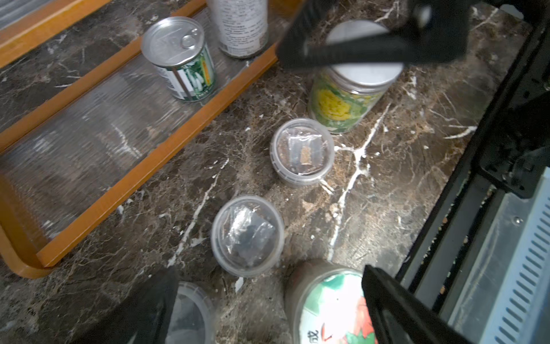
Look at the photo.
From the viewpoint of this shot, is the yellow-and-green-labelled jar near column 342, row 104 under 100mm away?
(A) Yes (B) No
(B) No
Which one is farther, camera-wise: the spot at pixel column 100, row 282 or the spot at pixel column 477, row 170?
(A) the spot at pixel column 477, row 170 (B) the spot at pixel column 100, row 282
(A) the spot at pixel column 477, row 170
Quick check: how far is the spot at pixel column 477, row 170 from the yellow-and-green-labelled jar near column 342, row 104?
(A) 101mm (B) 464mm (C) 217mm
(C) 217mm
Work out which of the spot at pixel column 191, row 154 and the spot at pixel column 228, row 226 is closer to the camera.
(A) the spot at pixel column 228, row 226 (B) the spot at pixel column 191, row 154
(A) the spot at pixel column 228, row 226
